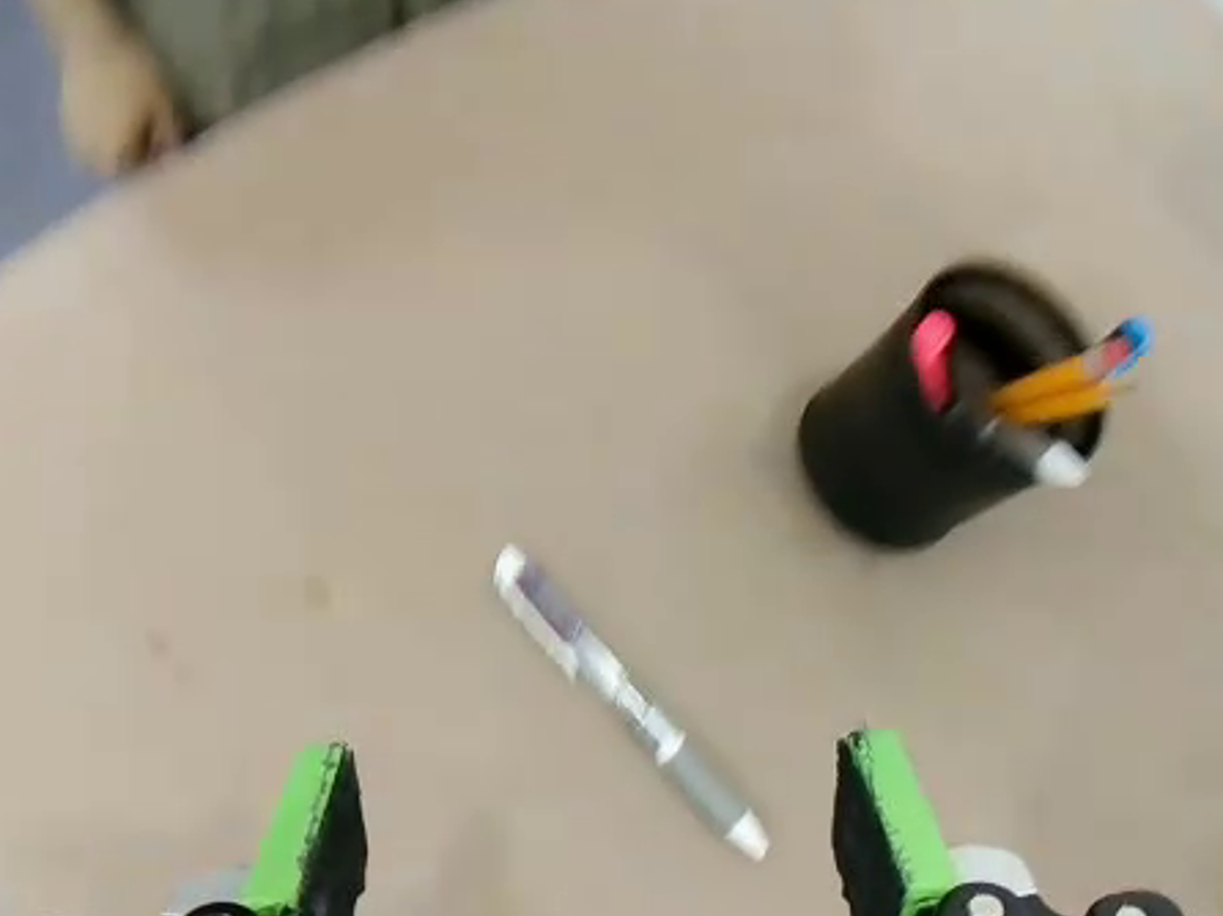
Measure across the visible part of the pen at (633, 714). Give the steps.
Actual span ≈ 14.1 cm
Endpoints: (498, 561), (759, 857)
Apparent span = √((759 − 498)² + (857 − 561)²) = 395 px
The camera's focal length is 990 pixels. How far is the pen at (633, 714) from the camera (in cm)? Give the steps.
Distance from the camera = focal length × actual span ÷ apparent span = 990 × 14.1 ÷ 395 = 35.3 cm
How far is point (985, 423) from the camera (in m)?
0.298
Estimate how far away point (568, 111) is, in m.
0.426
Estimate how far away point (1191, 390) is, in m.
0.456
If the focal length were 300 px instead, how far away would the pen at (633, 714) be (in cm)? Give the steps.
Distance from the camera = focal length × actual span ÷ apparent span = 300 × 14.1 ÷ 395 = 10.7 cm
